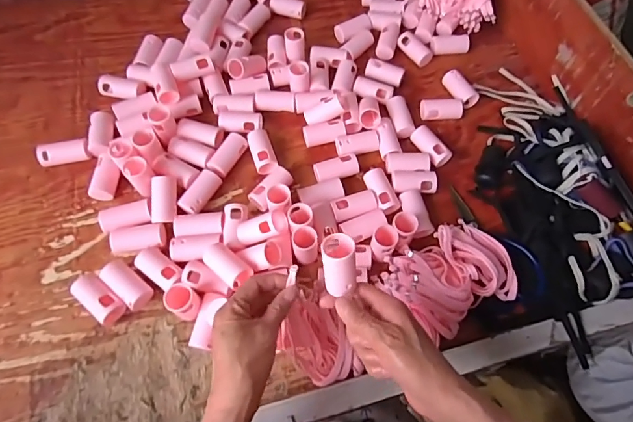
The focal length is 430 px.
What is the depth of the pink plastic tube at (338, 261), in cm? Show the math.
Endpoints: (335, 233), (343, 295)
Real span ≈ 6.1 cm
Apparent span = sqrt((343 - 335)^2 + (295 - 233)^2) = 63 px
Distance = focal length * real span / apparent span = 430 * 6.1 / 63 = 41.6 cm
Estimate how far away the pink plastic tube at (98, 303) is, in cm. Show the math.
Endpoints: (77, 278), (118, 320)
Real span ≈ 7.1 cm
Apparent span = sqrt((118 - 77)^2 + (320 - 278)^2) = 59 px
Distance = focal length * real span / apparent span = 430 * 7.1 / 59 = 51.7 cm
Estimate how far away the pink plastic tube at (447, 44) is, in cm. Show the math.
Endpoints: (429, 45), (470, 43)
Real span ≈ 7.0 cm
Apparent span = sqrt((470 - 429)^2 + (45 - 43)^2) = 41 px
Distance = focal length * real span / apparent span = 430 * 7.0 / 41 = 73.4 cm
